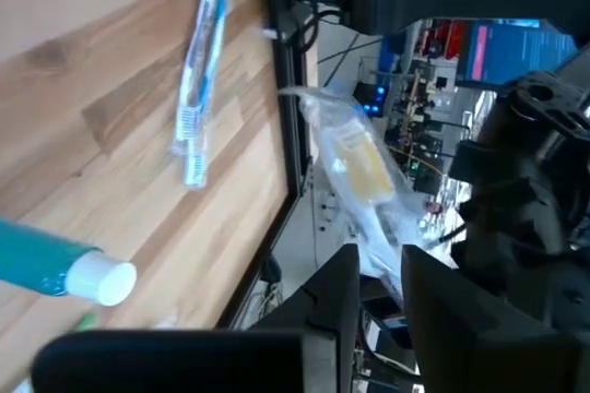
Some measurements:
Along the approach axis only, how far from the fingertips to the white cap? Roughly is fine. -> 5 centimetres.
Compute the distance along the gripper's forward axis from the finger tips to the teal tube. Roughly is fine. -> 5 centimetres.
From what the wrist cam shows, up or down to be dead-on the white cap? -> Down.
